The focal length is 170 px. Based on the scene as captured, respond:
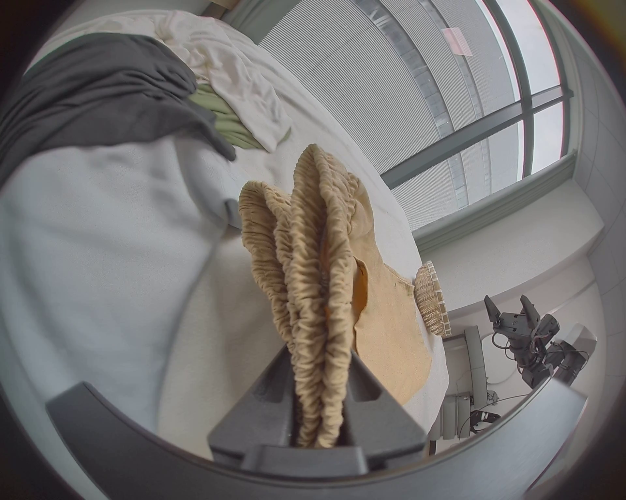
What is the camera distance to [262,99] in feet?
0.63

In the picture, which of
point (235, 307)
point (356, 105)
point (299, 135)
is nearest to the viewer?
point (235, 307)

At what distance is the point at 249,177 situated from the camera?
157mm

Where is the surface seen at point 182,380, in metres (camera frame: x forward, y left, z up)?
(0.063, 0.071, -0.071)

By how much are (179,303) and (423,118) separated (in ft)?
5.05

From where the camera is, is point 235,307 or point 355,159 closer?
point 235,307

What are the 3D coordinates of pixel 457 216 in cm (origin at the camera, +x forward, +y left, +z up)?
(135.3, -145.3, 34.3)

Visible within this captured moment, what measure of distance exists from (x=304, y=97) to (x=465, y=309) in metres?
2.33

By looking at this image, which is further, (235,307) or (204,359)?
(235,307)

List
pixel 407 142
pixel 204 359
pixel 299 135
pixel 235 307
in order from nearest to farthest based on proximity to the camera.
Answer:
pixel 204 359, pixel 235 307, pixel 299 135, pixel 407 142

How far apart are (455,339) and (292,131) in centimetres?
269.8

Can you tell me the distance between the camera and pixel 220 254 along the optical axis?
0.366 ft

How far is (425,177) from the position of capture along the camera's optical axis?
3.927 feet

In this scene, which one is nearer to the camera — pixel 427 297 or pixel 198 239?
pixel 198 239

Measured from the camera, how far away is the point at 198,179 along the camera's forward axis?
8.6 centimetres

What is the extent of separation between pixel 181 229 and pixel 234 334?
0.07 meters

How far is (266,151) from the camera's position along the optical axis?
0.20m

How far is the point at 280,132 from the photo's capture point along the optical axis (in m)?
0.22

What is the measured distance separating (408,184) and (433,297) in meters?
1.19

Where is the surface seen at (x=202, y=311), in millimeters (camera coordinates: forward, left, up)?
(89, 67, -37)

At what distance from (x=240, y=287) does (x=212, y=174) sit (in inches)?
3.08

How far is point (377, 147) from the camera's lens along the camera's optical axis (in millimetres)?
1122

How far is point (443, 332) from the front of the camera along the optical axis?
0.42 meters
